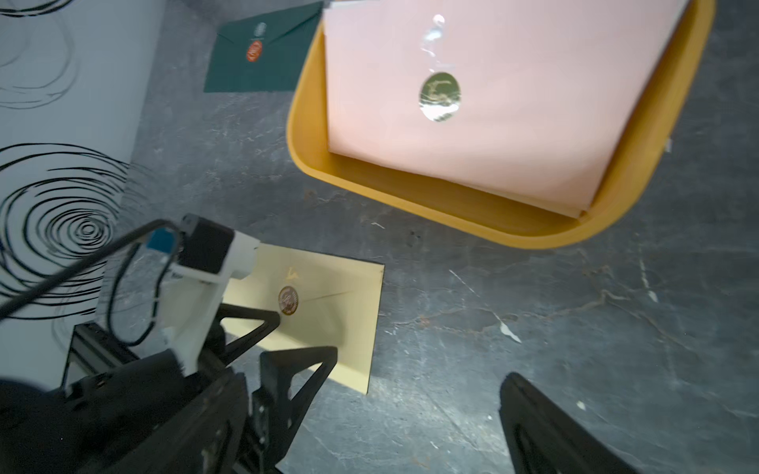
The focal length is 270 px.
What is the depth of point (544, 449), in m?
0.07
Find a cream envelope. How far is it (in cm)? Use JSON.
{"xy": [336, 285], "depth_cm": 26.9}
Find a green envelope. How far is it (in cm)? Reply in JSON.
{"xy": [262, 45], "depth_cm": 37.9}
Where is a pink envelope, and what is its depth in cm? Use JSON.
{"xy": [552, 64], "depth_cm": 15.2}
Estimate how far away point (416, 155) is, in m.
0.22
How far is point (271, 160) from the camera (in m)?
0.34
